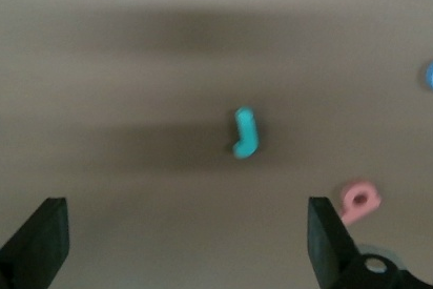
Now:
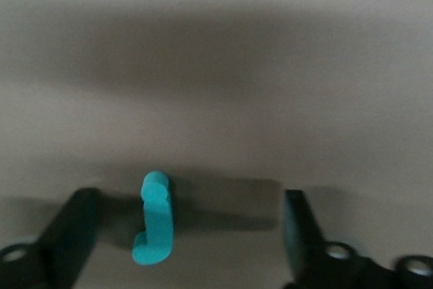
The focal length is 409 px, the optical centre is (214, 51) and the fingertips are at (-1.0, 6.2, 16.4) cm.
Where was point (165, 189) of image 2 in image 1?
[250, 115]
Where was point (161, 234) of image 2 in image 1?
[250, 139]
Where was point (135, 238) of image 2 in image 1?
[234, 144]
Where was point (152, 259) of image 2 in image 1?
[249, 151]
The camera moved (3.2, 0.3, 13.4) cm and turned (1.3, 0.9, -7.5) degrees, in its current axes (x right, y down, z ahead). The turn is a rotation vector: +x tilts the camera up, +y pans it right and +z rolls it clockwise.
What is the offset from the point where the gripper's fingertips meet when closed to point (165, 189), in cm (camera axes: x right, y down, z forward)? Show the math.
Same point in image 1: (250, 115)
Lens distortion: small
Corrected for the turn = (250, 115) rotated by (-1.3, -0.9, 7.5) degrees = (234, 128)
Disparity in x = 234 - 165 = 69 px
Pixels from centre = 234 - 214 = 20 px
Depth = (focal length * move right - pixels from centre * move ahead) / disparity = (409 * 3.2 - 20 * 13.4) / 69 = (1308.8 - 268) / 69 = 1040.8 / 69 = 15.1 cm
Right of the camera = (x - centre x) * depth / focal length = (165 - 214) * 15.1 / 409 = -1.8 cm
Down from the camera = (y - centre y) * depth / focal length = (189 - 51) * 15.1 / 409 = 5.1 cm
From the fingertips = (right, down, depth) - fingertips = (-1.8, 5.1, 15.1) - (-1.0, 6.2, 16.4) = (-0.8, -1.1, -1.3) cm
Between the fingers? maybe
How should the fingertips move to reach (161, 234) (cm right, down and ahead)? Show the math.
Same point in image 1: (250, 139)
Lens distortion: small
Corrected for the turn = (250, 139) rotated by (-1.3, -0.9, 7.5) degrees = (231, 152)
Disparity in y = 152 - 234 = -82 px
Pixels from centre = 152 - 51 = 101 px
Depth = (focal length * move down - pixels from centre * move ahead) / disparity = (409 * 0.3 - 101 * 13.4) / (-82) = (122.7 - 1353.4) / (-82) = -1230.7 / (-82) = 15.0 cm
Right of the camera = (x - centre x) * depth / focal length = (161 - 214) * 15.0 / 409 = -1.9 cm
Down from the camera = (y - centre y) * depth / focal length = (234 - 51) * 15.0 / 409 = 6.7 cm
From the fingertips = (right, down, depth) - fingertips = (-1.9, 6.7, 15.0) - (-1.0, 6.2, 16.4) = (-0.9, 0.5, -1.4) cm
Between the fingers? yes
